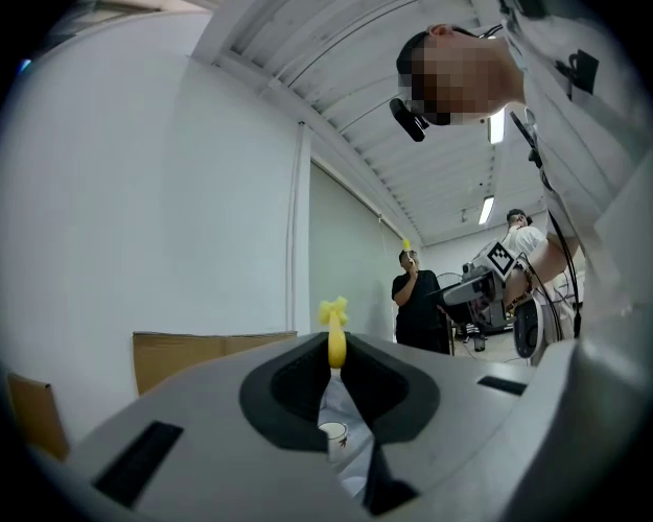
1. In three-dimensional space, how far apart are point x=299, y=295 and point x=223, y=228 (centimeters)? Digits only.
47.0
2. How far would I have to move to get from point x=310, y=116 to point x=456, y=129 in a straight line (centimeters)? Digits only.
181.9
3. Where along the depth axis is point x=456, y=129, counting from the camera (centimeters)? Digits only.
127.6
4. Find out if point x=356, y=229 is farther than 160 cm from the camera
yes
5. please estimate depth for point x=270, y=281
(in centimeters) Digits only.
70.7
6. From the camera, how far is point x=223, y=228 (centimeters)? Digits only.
59.4
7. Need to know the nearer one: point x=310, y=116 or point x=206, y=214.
point x=206, y=214
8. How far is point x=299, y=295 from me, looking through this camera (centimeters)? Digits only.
77.5
